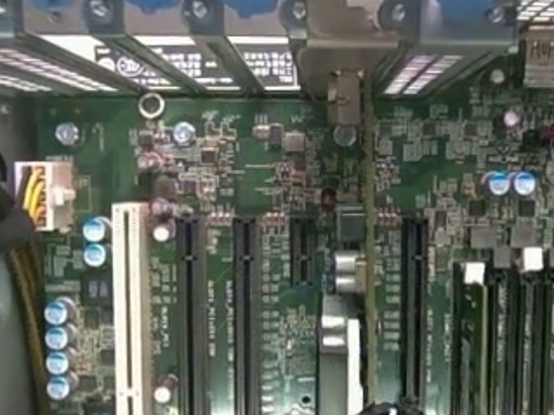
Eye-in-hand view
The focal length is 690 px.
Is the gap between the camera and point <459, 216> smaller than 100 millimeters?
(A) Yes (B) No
B
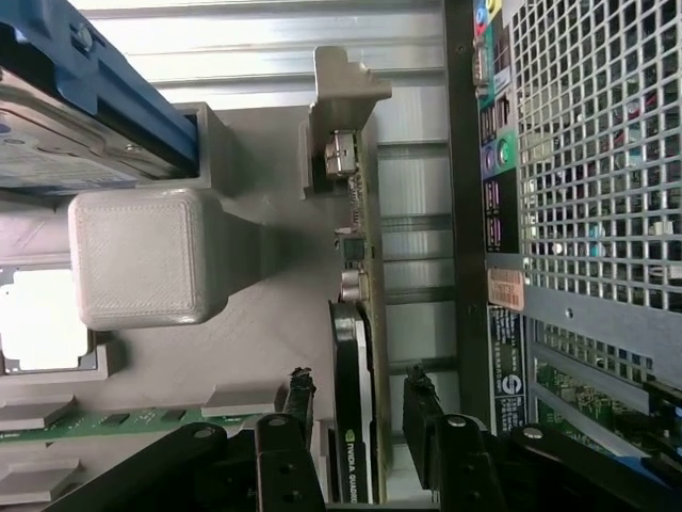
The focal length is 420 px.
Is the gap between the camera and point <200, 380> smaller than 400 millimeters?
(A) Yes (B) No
A
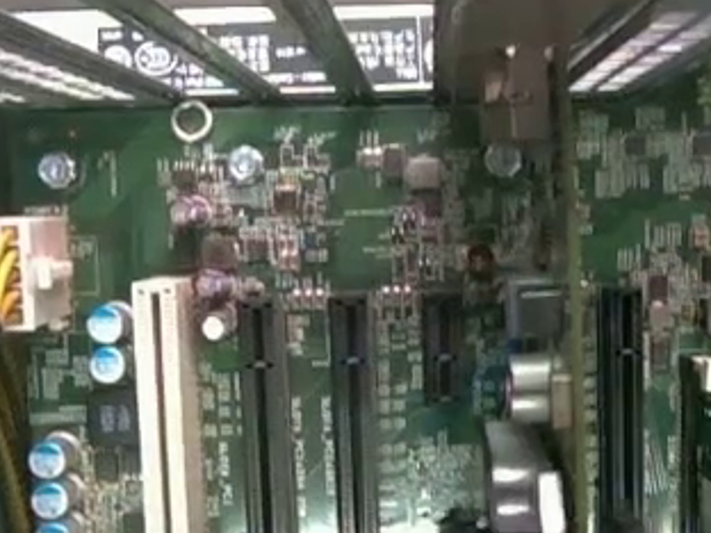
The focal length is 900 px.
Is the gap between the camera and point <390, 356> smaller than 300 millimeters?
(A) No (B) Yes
B
